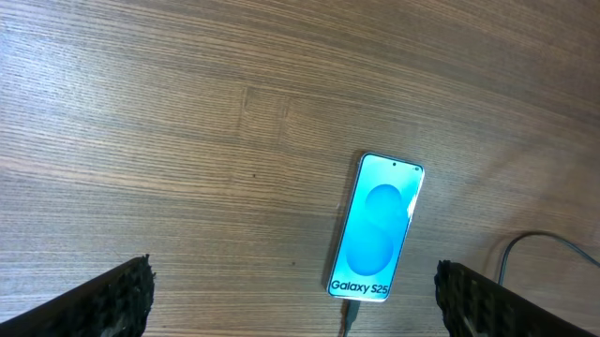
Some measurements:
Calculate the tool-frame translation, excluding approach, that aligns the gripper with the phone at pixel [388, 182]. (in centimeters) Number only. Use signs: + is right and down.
(+9, +7)

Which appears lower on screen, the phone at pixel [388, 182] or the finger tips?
the finger tips

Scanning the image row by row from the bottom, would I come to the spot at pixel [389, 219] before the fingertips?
no

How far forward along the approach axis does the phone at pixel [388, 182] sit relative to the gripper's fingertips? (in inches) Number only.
7

